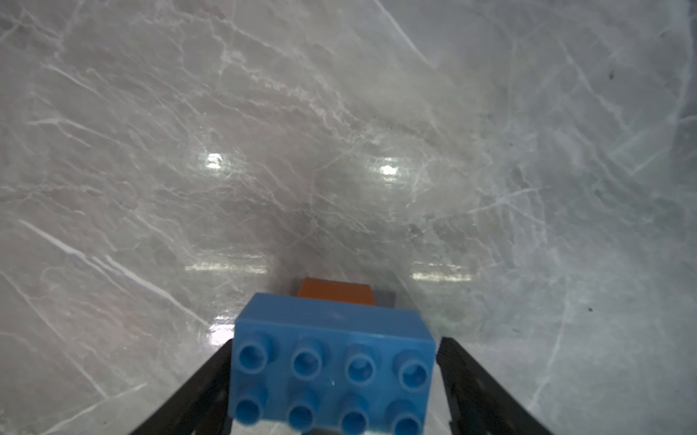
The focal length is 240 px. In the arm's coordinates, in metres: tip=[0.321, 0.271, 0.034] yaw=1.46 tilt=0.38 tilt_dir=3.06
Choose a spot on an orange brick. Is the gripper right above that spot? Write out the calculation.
Orange brick: at (335, 293)
Going straight down, the gripper lands at: (342, 351)
Gap right in the picture ~ -0.003 m
Gap up in the picture ~ 0.018 m
Picture right, in the arm's axes = (cos(yaw), sin(yaw)) = (cos(1.46), sin(1.46)) = (0.111, 0.994)
Picture up, in the arm's axes = (-sin(yaw), cos(yaw)) = (-0.994, 0.111)
Move = gap right * picture right + gap up * picture up = -0.003 * (0.111, 0.994) + 0.018 * (-0.994, 0.111) = (-0.018, -0.001) m
Target = tip + move = (0.321, 0.271) + (-0.018, -0.001) = (0.303, 0.270) m
Distance to move = sqrt((-0.018)**2 + (-0.001)**2) = 0.018 m
Lined up (within 0.02 m)? 0.018 < 0.02, so yes
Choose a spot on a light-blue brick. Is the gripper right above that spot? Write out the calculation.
Light-blue brick: at (331, 376)
Going straight down, the gripper lands at: (342, 351)
Gap right in the picture ~ -0.004 m
Gap up in the picture ~ 0.005 m (measured in the arm's xy plane; from this camera angle, the point appears below the landing spot)
Picture right, in the arm's axes = (cos(yaw), sin(yaw)) = (cos(1.46), sin(1.46)) = (0.111, 0.994)
Picture up, in the arm's axes = (-sin(yaw), cos(yaw)) = (-0.994, 0.111)
Move = gap right * picture right + gap up * picture up = -0.004 * (0.111, 0.994) + 0.005 * (-0.994, 0.111) = (-0.005, -0.003) m
Target = tip + move = (0.321, 0.271) + (-0.005, -0.003) = (0.316, 0.268) m
Distance to move = sqrt((-0.005)**2 + (-0.003)**2) = 0.006 m
Lined up (within 0.02 m)? 0.006 < 0.02, so yes
